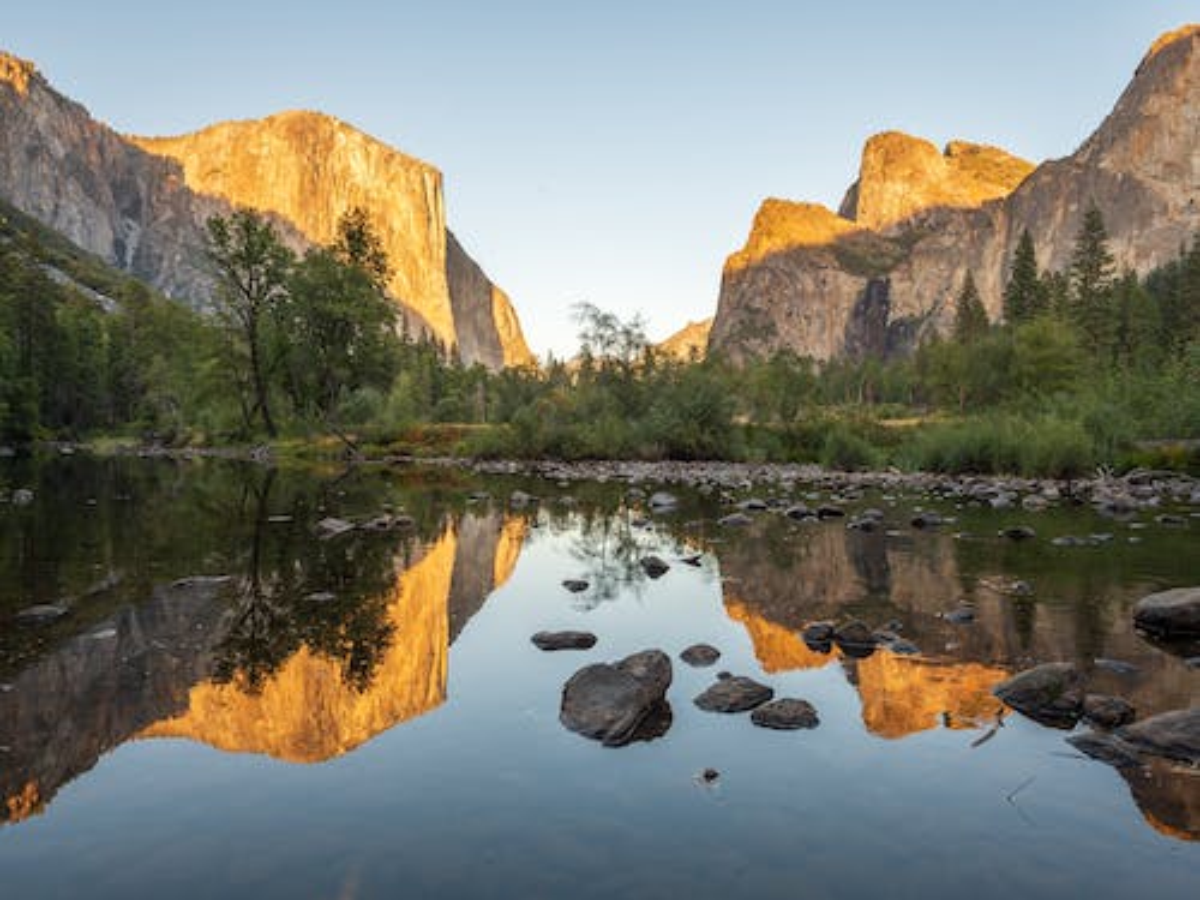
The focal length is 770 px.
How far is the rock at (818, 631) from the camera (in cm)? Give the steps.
Opposite edges: (802, 632), (835, 632)
True size: about 34.7 cm
Size in pixels = 835 - 802 = 33 px
Distance from the camera = focal length * true size / size in pixels = 770 * 34.7 / 33 = 809.7 cm
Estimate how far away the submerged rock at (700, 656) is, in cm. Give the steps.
Opposite edges: (679, 655), (720, 654)
True size: about 40.4 cm
Size in pixels = sqrt((720 - 679)^2 + (655 - 654)^2) = 41 px
Distance from the camera = focal length * true size / size in pixels = 770 * 40.4 / 41 = 758.7 cm
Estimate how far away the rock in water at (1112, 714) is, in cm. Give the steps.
Opposite edges: (1081, 707), (1136, 715)
True size: about 41.7 cm
Size in pixels = sqrt((1136 - 1081)^2 + (715 - 707)^2) = 56 px
Distance from the camera = focal length * true size / size in pixels = 770 * 41.7 / 56 = 573.4 cm
